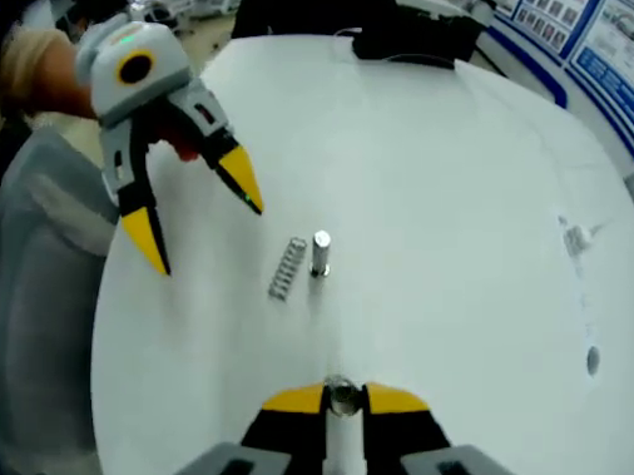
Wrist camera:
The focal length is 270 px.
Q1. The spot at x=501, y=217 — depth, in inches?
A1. Approximately 10.2 in.

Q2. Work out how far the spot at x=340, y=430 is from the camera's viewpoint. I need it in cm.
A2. Maybe 16.2 cm.

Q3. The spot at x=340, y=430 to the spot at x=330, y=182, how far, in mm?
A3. Best guess: 230 mm.

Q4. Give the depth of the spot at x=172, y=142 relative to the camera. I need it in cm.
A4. The depth is 20.9 cm.

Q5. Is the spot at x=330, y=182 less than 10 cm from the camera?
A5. no

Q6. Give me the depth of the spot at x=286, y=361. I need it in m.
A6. About 0.188 m from the camera.

